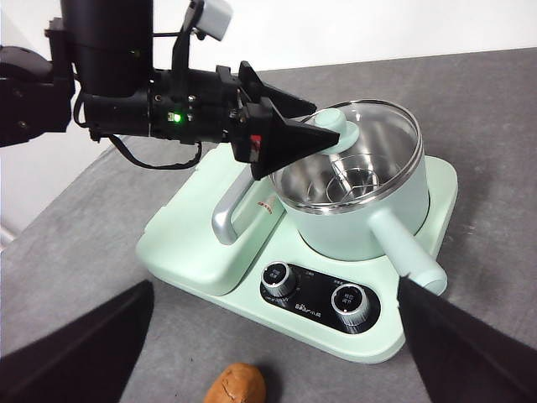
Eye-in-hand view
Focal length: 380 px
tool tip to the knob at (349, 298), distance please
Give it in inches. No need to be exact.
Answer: 10 inches
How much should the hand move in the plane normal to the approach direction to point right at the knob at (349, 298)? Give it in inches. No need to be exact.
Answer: right by 3 inches, down by 6 inches
